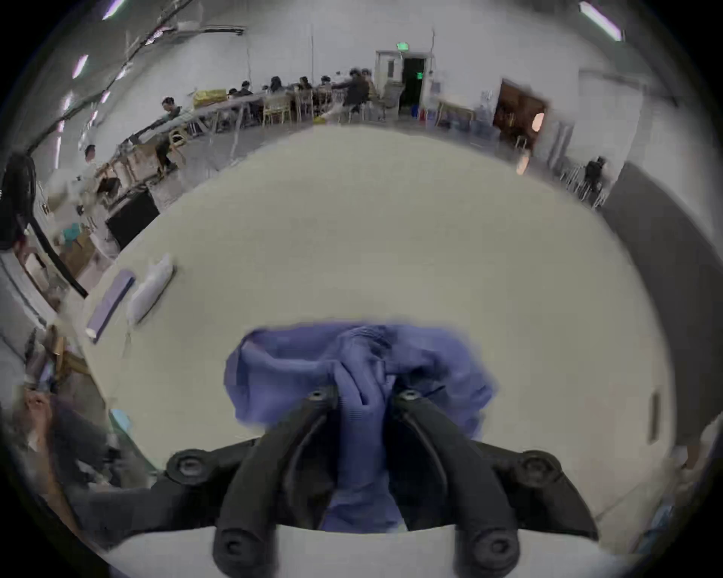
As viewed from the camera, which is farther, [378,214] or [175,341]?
[378,214]

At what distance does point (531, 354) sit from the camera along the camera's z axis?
34.0cm

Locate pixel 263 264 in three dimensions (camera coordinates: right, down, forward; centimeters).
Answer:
(-17.1, -4.4, 34.8)

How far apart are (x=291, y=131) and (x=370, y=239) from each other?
4.19m

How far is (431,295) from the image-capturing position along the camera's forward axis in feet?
1.24

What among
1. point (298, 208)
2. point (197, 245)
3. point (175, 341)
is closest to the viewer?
point (175, 341)

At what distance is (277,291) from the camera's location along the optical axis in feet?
1.06

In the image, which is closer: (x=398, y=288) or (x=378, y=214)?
(x=398, y=288)

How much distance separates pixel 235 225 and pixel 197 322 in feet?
0.76

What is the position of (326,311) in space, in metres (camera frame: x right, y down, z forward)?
(-0.053, 0.032, 0.317)

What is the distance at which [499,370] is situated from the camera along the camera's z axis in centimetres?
30.7

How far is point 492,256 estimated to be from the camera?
527 millimetres

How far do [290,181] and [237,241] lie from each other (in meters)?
0.30

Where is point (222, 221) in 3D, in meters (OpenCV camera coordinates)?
(-0.312, -0.153, 0.399)

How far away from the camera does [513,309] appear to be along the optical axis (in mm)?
408

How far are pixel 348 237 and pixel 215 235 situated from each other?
0.930 feet

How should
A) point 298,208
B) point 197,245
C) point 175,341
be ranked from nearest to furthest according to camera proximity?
point 175,341, point 197,245, point 298,208

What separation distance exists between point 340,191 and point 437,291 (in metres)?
0.39

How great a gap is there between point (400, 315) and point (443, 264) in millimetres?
181

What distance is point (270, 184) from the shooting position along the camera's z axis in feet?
1.75

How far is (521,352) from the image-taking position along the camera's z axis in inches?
13.37

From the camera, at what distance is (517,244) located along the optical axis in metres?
0.64
